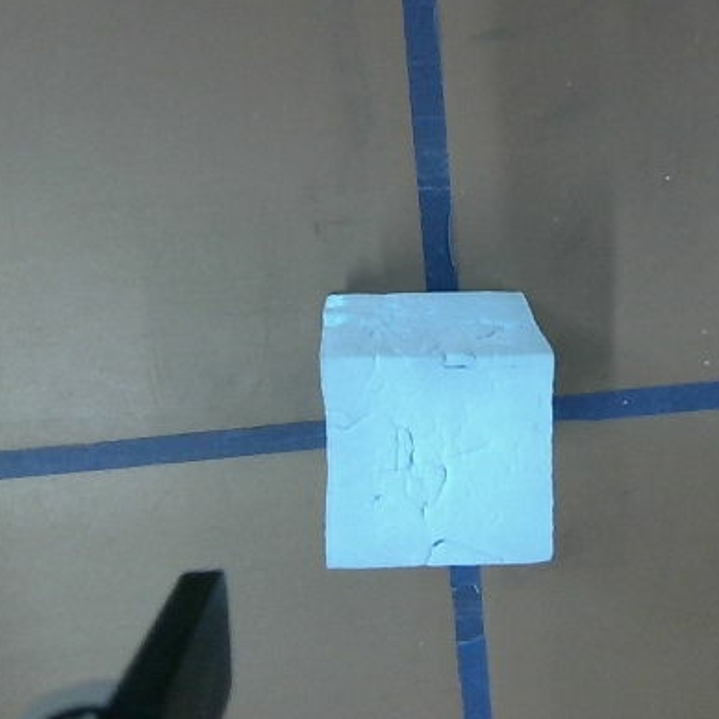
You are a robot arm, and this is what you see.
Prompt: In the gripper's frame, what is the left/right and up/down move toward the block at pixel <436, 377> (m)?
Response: Left 0.008 m, then up 0.026 m.

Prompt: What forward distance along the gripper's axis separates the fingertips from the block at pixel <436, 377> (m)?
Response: 0.059 m.

